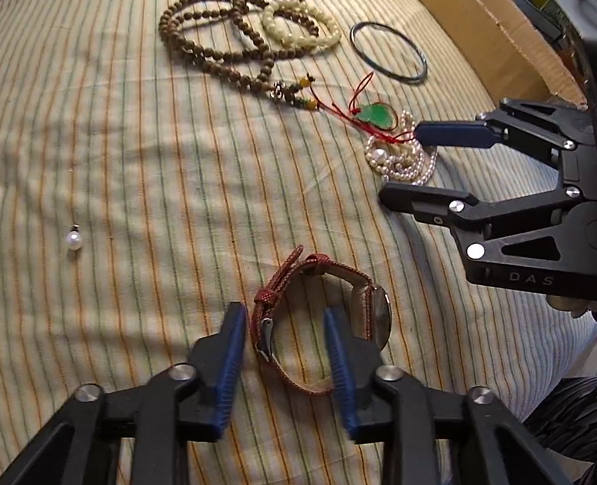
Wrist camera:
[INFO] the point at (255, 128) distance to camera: 16.0 cm
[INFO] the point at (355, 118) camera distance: 18.1 cm
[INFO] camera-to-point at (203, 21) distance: 17.2 cm
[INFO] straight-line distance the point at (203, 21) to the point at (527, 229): 23.3 cm
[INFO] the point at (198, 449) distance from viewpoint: 11.4 cm
